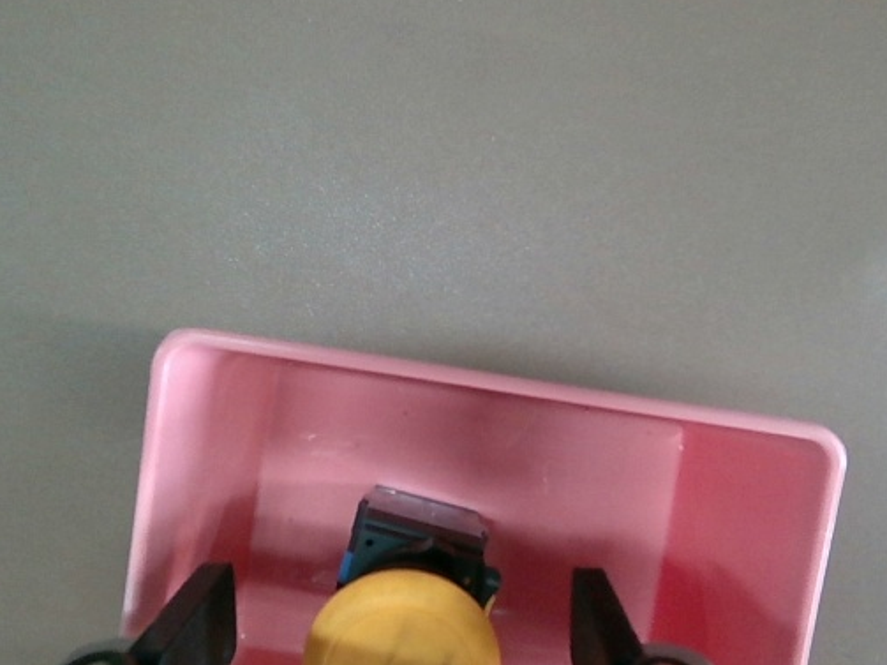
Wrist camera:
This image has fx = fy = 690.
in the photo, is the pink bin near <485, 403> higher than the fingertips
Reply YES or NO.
YES

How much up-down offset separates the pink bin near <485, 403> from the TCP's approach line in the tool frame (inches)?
1.4 up

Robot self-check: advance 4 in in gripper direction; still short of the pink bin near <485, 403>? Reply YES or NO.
NO

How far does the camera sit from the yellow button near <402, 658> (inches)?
5.1

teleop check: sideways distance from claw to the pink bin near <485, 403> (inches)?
0.8 to the right

